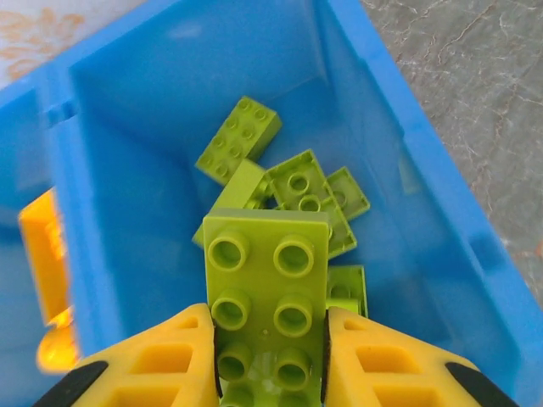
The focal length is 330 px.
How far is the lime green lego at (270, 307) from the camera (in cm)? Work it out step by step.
True span ≈ 2.9 cm
Edges: (209, 306), (325, 309)
Apparent span = √((325 - 209)² + (309 - 306)²) = 116 px
Depth = focal length × true span / apparent span = 330 × 2.9 / 116 = 8.2 cm
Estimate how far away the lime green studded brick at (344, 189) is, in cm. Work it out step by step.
True span ≈ 3.2 cm
Edges: (334, 173), (360, 214)
Apparent span = √((360 - 334)² + (214 - 173)²) = 49 px
Depth = focal length × true span / apparent span = 330 × 3.2 / 49 = 21.6 cm
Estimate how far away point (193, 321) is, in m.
0.082
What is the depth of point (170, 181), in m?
0.227
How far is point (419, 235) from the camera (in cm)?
16.4
